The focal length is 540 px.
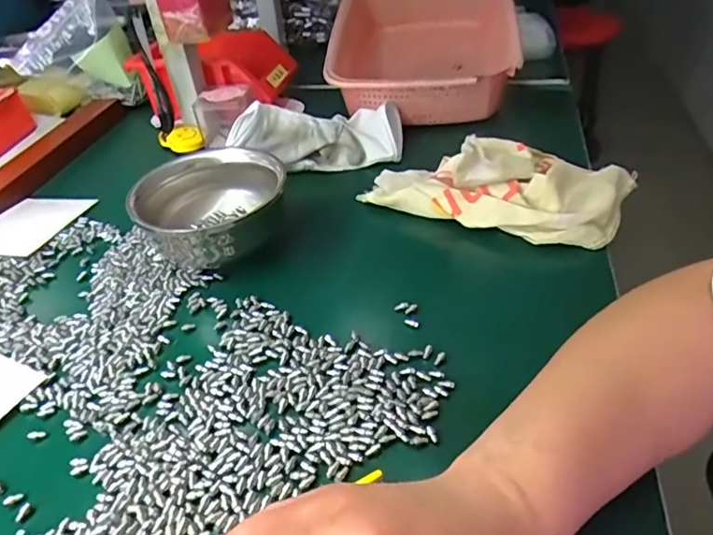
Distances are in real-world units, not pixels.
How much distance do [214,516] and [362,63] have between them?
0.697 meters

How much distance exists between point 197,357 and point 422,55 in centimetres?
80.5

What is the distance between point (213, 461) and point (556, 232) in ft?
0.997

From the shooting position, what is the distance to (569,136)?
27.88 inches

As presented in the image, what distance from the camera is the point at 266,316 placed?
0.401 metres

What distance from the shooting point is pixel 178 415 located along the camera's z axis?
338 mm

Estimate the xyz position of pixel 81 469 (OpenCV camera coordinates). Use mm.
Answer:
(-162, 119, 316)

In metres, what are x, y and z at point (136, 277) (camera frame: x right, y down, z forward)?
(-0.185, 0.008, 0.451)

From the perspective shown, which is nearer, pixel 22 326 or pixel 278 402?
pixel 278 402

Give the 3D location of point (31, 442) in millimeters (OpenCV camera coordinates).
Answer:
(-204, 110, 336)

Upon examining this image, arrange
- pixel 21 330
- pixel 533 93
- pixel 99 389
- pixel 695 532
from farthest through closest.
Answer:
pixel 533 93, pixel 695 532, pixel 21 330, pixel 99 389

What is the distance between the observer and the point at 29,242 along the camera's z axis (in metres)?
0.504

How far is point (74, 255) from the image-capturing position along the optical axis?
49.2 centimetres

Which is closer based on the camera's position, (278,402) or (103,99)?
(278,402)

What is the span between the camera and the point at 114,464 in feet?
1.036

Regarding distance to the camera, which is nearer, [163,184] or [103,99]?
[163,184]

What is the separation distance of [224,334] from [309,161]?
23.8 centimetres

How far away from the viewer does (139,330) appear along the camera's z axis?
1.322 ft

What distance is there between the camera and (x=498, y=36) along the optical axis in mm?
657

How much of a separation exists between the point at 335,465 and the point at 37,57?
0.667 metres

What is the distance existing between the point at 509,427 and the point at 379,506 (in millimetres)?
88

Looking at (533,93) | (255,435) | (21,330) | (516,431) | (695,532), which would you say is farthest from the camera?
(533,93)

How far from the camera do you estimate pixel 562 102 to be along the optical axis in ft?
2.240
